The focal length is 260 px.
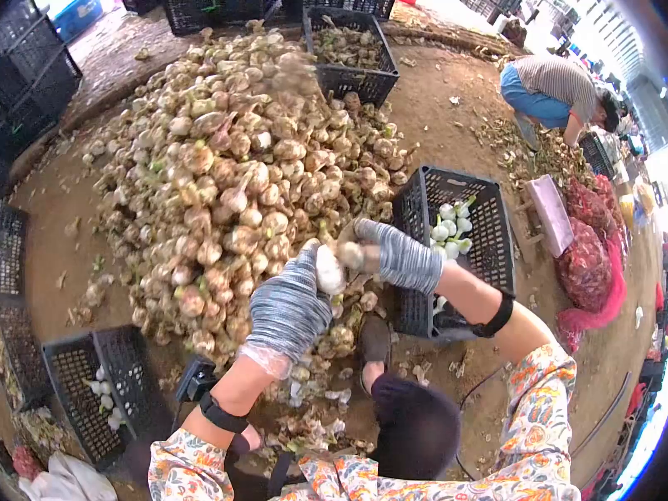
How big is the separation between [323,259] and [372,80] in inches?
29.31

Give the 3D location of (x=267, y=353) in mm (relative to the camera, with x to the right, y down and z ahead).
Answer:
(-66, 103, 236)

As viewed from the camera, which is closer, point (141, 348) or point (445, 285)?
point (445, 285)

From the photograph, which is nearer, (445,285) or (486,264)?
(445,285)

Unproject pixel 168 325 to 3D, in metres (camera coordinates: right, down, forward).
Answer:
(-0.473, 0.218, 0.605)

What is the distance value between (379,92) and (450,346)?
0.914m

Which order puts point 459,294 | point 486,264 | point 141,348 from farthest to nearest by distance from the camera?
point 486,264
point 141,348
point 459,294

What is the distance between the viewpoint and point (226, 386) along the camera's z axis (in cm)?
24.3

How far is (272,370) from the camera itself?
0.234 meters

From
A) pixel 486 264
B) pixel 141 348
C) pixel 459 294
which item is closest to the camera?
pixel 459 294

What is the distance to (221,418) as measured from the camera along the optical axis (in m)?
0.220

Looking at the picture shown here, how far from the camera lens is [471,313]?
0.889 feet

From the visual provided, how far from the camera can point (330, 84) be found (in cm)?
70.9

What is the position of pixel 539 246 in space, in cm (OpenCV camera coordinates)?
(92.7, -2.4, 87.5)

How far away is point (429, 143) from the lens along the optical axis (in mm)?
938

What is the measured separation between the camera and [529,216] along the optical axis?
92.5cm

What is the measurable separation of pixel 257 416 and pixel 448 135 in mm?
1278

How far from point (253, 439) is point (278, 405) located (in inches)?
5.30

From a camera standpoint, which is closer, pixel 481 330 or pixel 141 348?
pixel 481 330

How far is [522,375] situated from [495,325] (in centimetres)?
8.9

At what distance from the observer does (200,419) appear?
226 millimetres

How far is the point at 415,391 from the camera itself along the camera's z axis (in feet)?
1.247

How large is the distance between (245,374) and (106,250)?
2.657 ft
